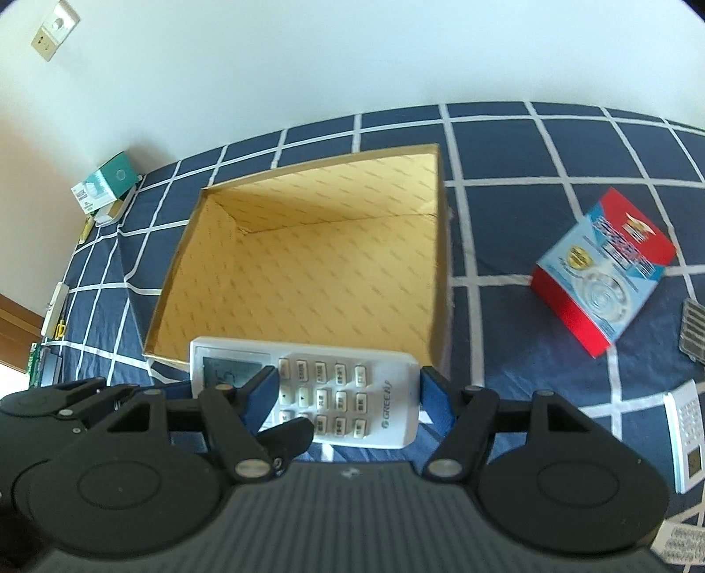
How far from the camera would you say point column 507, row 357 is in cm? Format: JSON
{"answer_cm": 30.0}
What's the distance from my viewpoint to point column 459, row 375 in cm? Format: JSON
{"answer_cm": 31.0}
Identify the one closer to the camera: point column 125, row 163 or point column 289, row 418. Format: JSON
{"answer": "point column 289, row 418"}
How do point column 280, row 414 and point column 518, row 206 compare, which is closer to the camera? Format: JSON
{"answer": "point column 280, row 414"}
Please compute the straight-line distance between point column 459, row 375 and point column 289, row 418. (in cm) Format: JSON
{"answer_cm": 22.0}
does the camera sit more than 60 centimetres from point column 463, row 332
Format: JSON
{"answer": false}
